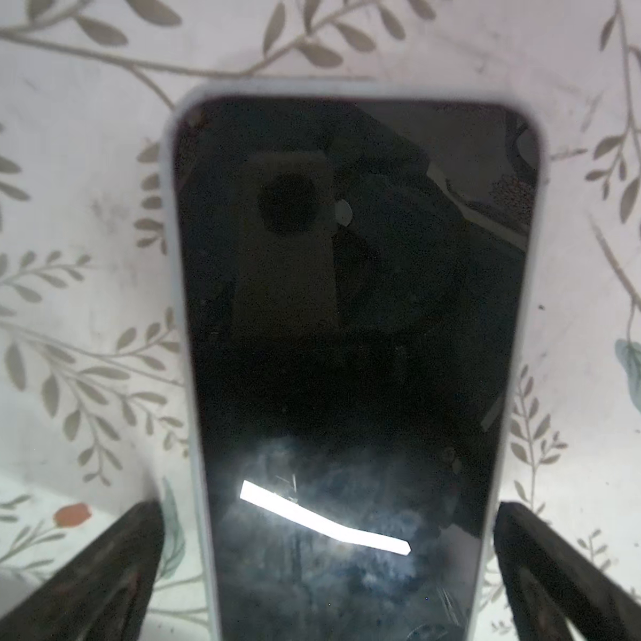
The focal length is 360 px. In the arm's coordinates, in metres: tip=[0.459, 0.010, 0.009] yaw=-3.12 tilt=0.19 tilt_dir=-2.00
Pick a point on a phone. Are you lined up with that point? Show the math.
Phone: at (346, 312)
Going straight down, the gripper lands at: (334, 514)
Error right in the image ~ 0.003 m
Error up in the image ~ 0.053 m
Image right, in the arm's axes = (cos(yaw), sin(yaw)) = (cos(-3.12), sin(-3.12)) = (-1.000, -0.022)
Image up, in the arm's axes = (-sin(yaw), cos(yaw)) = (0.022, -1.000)
Move = error right * image right + error up * image up = 0.003 * (-1.000, -0.022) + 0.053 * (0.022, -1.000) = (-0.002, -0.053) m
Goal = tip + move = (0.459, 0.010) + (-0.002, -0.053) = (0.457, -0.043) m
Distance to move = sqrt((-0.002)**2 + (-0.053)**2) = 0.053 m
Lined up (within 0.02 m)? 0.053 >= 0.02, so no
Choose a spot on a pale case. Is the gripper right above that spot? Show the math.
Pale case: at (167, 221)
Going straight down, the gripper lands at: (334, 514)
Error right in the image ~ -0.033 m
Error up in the image ~ 0.072 m
Image right, in the arm's axes = (cos(yaw), sin(yaw)) = (cos(-3.12), sin(-3.12)) = (-1.000, -0.022)
Image up, in the arm's axes = (-sin(yaw), cos(yaw)) = (0.022, -1.000)
Move = error right * image right + error up * image up = -0.033 * (-1.000, -0.022) + 0.072 * (0.022, -1.000) = (0.035, -0.071) m
Goal = tip + move = (0.459, 0.010) + (0.035, -0.071) = (0.494, -0.061) m
Distance to move = sqrt(0.035**2 + (-0.071)**2) = 0.079 m
Lined up (within 0.02 m)? 0.079 >= 0.02, so no
